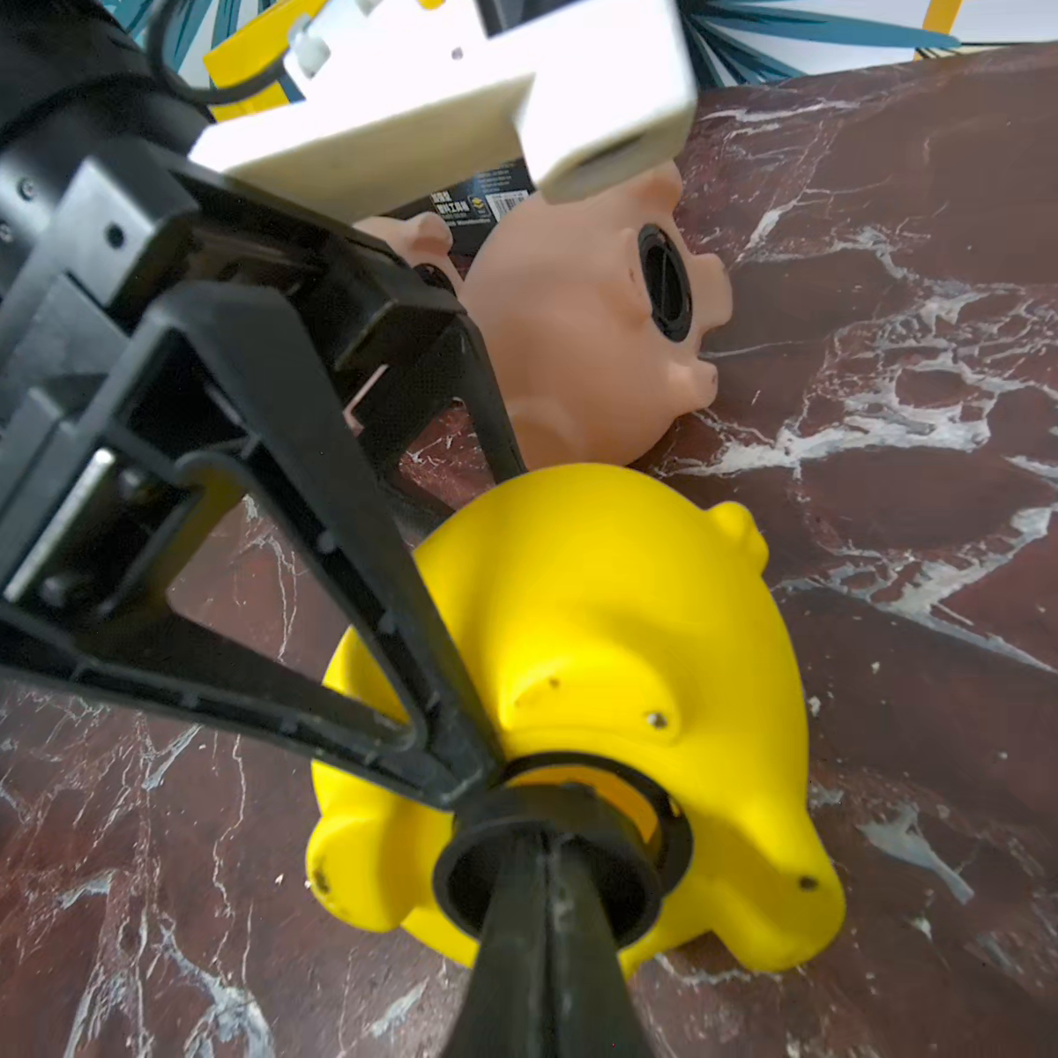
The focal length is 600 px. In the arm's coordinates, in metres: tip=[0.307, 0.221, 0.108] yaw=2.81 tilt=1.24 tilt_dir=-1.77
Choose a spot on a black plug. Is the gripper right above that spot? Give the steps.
Black plug: pixel (455, 869)
Where the gripper would land: (676, 965)
Offset right in the picture ≈ -0.011 m
Offset up in the picture ≈ -0.002 m
Picture right, in the arm's axes = (cos(yaw), sin(yaw)) = (cos(2.81), sin(2.81)) = (-0.946, 0.326)
Picture up, in the arm's axes = (-sin(yaw), cos(yaw)) = (-0.326, -0.946)
Move = offset right × picture right + offset up × picture up = -0.011 × (-0.946, 0.326) + (-0.002) × (-0.326, -0.946) = (0.011, -0.002) m
New position = tip + move = (0.307, 0.221) + (0.011, -0.002) = (0.318, 0.219) m
Length of the move = √(0.011² + (-0.002)²) = 0.011 m
Lined up (within 0.02 m)? 0.011 < 0.02, so yes
